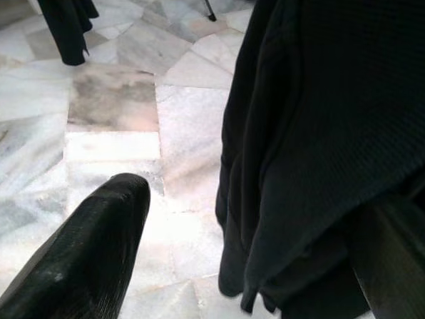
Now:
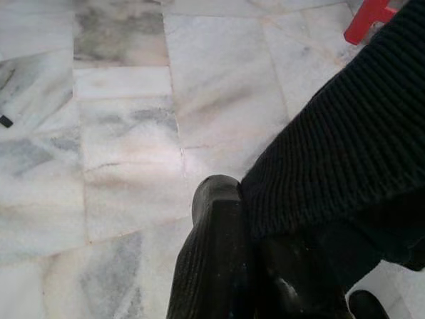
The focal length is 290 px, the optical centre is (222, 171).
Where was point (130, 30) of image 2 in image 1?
[124, 97]
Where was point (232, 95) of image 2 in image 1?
[217, 161]
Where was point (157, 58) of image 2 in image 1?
[148, 124]
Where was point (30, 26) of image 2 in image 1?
[28, 90]
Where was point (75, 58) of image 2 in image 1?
[68, 122]
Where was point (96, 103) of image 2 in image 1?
[85, 165]
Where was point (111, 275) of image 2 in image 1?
out of view
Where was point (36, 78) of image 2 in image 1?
[28, 140]
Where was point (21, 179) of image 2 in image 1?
[0, 242]
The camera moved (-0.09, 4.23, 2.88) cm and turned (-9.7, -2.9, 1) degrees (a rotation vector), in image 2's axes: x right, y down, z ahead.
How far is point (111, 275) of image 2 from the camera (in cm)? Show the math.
Same point in image 1: out of view, so can't triangulate
Depth by eye ≈ 68.1 cm
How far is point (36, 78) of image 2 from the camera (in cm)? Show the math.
Same point in image 1: (28, 140)
Lens distortion: small
With the camera's turn undone = (28, 140) rotated by (9.7, 2.9, -1) degrees = (42, 94)
Parallax in y = 94 - 78 = 16 px
Pixels from centre = 94 - 171 = -77 px
Depth = (focal length · move down - pixels from centre · move ahead) / parallax = (290 · 4.23 - (-77) · 2.88) / 16 = (1226.7 - (-221.76)) / 16 = 1448.46 / 16 = 90.5 cm
